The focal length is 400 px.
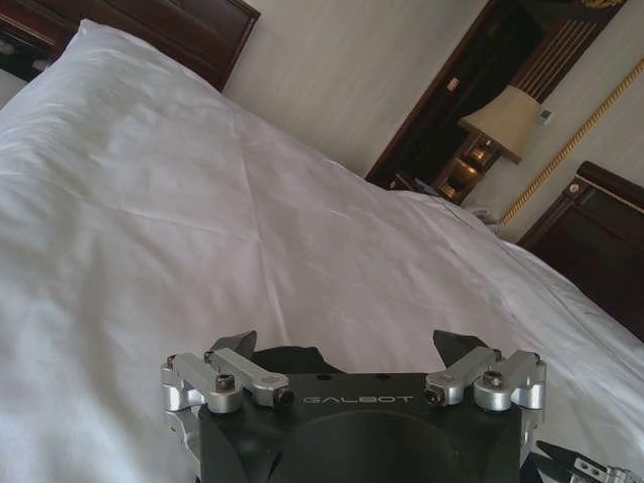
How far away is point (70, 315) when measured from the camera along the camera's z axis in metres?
0.29

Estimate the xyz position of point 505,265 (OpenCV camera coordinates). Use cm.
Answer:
(57.4, 7.7, 124.8)

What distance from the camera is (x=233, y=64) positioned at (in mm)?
2537

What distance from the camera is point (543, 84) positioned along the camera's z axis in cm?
248.1

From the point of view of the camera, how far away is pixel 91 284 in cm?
33.4

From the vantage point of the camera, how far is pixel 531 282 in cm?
119.8

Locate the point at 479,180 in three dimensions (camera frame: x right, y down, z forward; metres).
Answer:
(0.986, -0.381, 2.500)

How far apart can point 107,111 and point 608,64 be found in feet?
8.45

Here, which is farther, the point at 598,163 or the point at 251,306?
the point at 598,163

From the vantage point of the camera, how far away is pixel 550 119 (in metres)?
2.37

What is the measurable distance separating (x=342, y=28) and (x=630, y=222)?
2.33 m

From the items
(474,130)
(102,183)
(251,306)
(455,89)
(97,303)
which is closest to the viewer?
(97,303)

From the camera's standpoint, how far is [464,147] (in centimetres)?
262.6

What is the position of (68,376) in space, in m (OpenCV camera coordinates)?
(-0.164, 0.088, 0.257)

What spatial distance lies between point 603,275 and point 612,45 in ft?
4.37

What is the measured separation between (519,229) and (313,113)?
1.88 metres

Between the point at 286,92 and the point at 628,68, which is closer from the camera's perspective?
the point at 628,68

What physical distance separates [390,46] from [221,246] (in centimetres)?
321.9

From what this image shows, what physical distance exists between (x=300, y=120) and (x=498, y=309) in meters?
2.67

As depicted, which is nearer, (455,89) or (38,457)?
(38,457)

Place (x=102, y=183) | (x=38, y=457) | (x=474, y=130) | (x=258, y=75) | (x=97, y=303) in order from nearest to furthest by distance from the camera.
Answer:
1. (x=38, y=457)
2. (x=97, y=303)
3. (x=102, y=183)
4. (x=474, y=130)
5. (x=258, y=75)

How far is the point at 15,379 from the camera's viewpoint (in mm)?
239

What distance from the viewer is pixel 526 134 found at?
2276 millimetres
